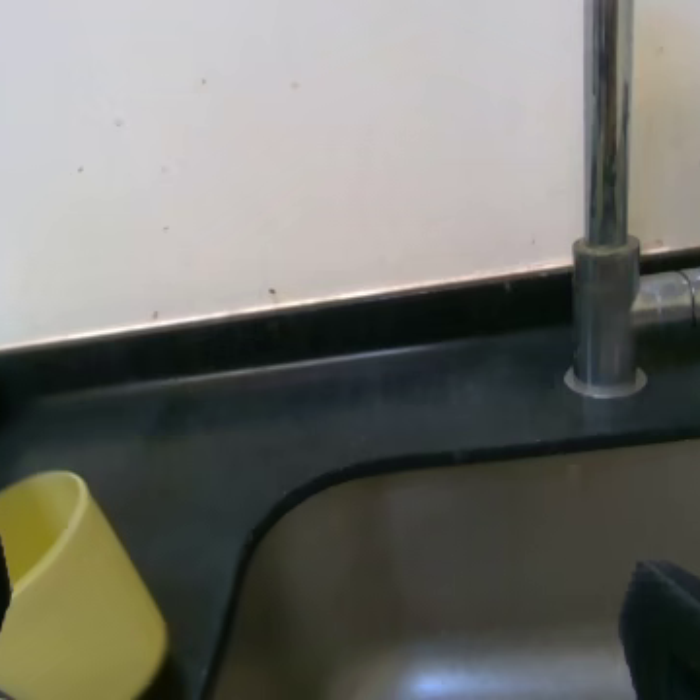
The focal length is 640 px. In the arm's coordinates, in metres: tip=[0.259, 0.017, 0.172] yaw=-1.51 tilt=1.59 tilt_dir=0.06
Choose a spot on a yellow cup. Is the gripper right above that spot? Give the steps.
Yellow cup: pixel (67, 572)
Spot straight below the gripper: below the picture
Error right in the picture ≈ -0.116 m
Error up in the picture ≈ 0.100 m
Picture right, in the arm's axes = (cos(yaw), sin(yaw)) = (cos(-1.51), sin(-1.51)) = (0.061, -0.998)
Picture up, in the arm's axes = (-sin(yaw), cos(yaw)) = (0.998, 0.061)
Move = error right * picture right + error up * picture up = -0.116 * (0.061, -0.998) + 0.100 * (0.998, 0.061) = (0.093, 0.122) m
Goal = tip + move = (0.259, 0.017) + (0.093, 0.122) = (0.352, 0.139) m
Length of the move = sqrt(0.093^2 + 0.122^2) = 0.153 m
Lined up (within 0.02 m)? 0.153 >= 0.02, so no
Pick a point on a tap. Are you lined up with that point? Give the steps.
Tap: pixel (607, 234)
Spot straight below the gripper: below the picture
Error right in the picture ≈ 0.153 m
Error up in the picture ≈ 0.294 m
Picture right, in the arm's axes = (cos(yaw), sin(yaw)) = (cos(-1.51), sin(-1.51)) = (0.061, -0.998)
Picture up, in the arm's axes = (-sin(yaw), cos(yaw)) = (0.998, 0.061)
Move = error right * picture right + error up * picture up = 0.153 * (0.061, -0.998) + 0.294 * (0.998, 0.061) = (0.303, -0.135) m
Goal = tip + move = (0.259, 0.017) + (0.303, -0.135) = (0.562, -0.118) m
Length of the move = sqrt(0.303^2 + (-0.135)^2) = 0.332 m
Lined up (within 0.02 m)? 0.332 >= 0.02, so no
